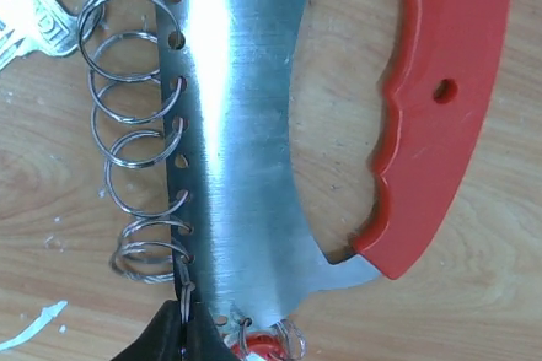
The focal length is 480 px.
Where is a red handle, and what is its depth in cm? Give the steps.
Position in the image: (440, 82)
Edge pixels: (386, 106), (481, 125)
Apparent size = √((481 − 386)² + (125 − 106)²) = 97 px
Actual size ≈ 2.8 cm
Distance from the camera = focal length × actual size ÷ apparent size = 480 × 2.8 ÷ 97 = 13.9 cm
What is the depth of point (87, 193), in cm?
13.9
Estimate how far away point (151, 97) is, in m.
0.13
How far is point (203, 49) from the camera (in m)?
0.12
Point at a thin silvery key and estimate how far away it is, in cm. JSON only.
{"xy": [26, 21], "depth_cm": 11.4}
